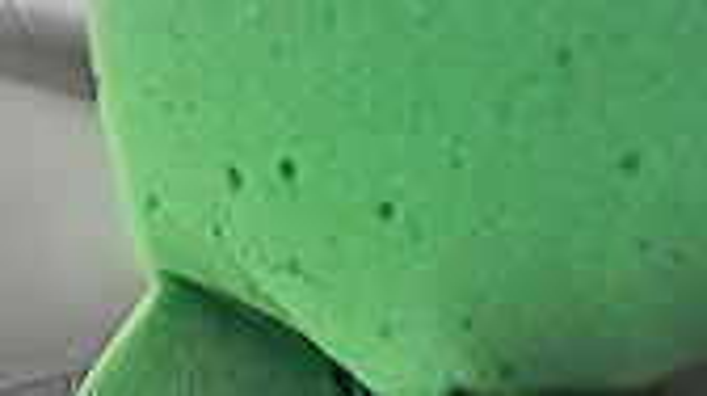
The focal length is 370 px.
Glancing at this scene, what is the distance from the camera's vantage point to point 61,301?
0.363 meters

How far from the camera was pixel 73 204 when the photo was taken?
371 mm

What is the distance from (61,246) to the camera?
1.204ft

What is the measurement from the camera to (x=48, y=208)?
363mm

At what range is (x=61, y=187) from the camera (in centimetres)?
36.6

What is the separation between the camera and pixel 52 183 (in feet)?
1.191

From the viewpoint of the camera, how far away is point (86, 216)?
373 mm
